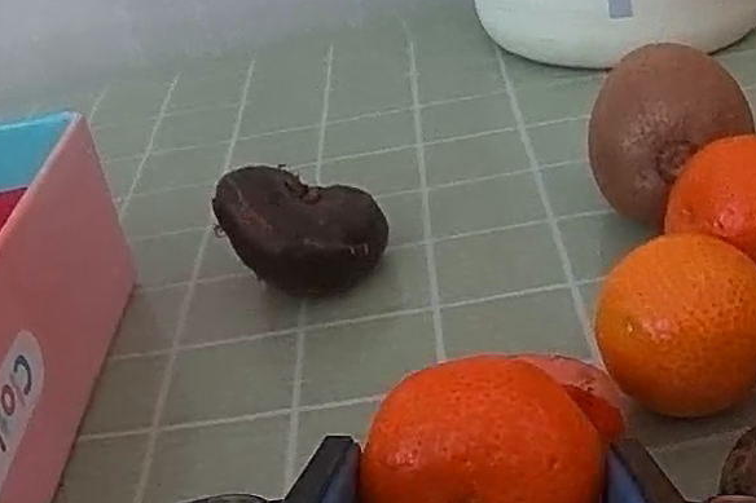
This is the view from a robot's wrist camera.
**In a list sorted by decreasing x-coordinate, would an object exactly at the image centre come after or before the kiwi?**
After

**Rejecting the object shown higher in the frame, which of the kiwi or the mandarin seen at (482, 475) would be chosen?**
The mandarin

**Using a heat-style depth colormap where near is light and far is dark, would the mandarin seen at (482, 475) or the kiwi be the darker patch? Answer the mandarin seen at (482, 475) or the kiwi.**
The kiwi

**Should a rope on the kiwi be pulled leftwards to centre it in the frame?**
Yes

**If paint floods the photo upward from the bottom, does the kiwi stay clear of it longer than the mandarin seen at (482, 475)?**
Yes

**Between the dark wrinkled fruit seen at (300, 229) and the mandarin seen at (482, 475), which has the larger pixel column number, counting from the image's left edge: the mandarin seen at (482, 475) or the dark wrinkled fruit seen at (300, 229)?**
The mandarin

